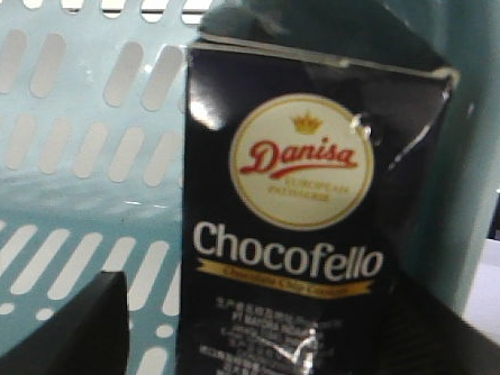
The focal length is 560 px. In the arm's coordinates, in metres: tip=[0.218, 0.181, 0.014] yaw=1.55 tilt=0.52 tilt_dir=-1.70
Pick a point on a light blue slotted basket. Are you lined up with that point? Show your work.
Light blue slotted basket: at (35, 137)
Going straight down, the gripper lands at: (249, 305)
Offset right in the image ≈ -0.173 m
Offset up in the image ≈ -0.010 m (as if seen from straight overhead; perspective puts the point's pixel above the landing spot)
Image right, in the arm's axes = (cos(yaw), sin(yaw)) = (cos(1.55), sin(1.55)) = (0.021, 1.000)
Image up, in the arm's axes = (-sin(yaw), cos(yaw)) = (-1.000, 0.021)
Move = offset right * image right + offset up * image up = -0.173 * (0.021, 1.000) + (-0.010) * (-1.000, 0.021) = (0.006, -0.173) m
Target = tip + move = (0.218, 0.181) + (0.006, -0.173) = (0.224, 0.008) m
Length of the move = sqrt(0.006^2 + (-0.173)^2) = 0.173 m
Lined up (within 0.02 m)? 0.173 >= 0.02, so no
